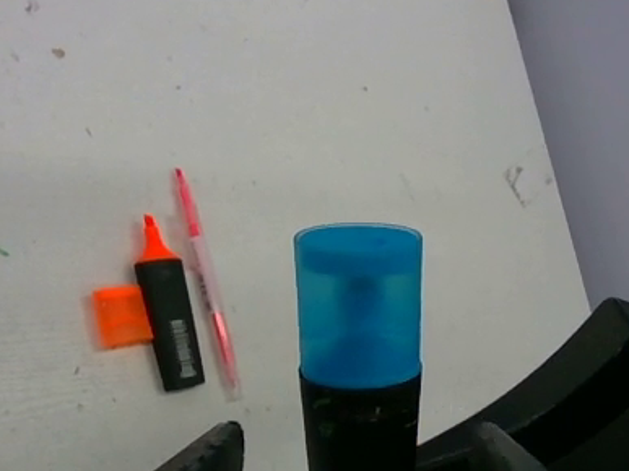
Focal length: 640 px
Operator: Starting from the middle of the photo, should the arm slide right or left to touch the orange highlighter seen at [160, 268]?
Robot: Left
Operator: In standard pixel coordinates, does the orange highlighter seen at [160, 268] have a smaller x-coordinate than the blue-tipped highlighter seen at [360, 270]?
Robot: Yes
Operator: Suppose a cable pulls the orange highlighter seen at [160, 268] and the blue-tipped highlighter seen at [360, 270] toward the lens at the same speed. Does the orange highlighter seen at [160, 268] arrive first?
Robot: No
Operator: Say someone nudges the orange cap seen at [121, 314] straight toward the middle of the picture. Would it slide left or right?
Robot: Right
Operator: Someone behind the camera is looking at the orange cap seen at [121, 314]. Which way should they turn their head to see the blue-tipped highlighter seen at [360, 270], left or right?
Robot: Right
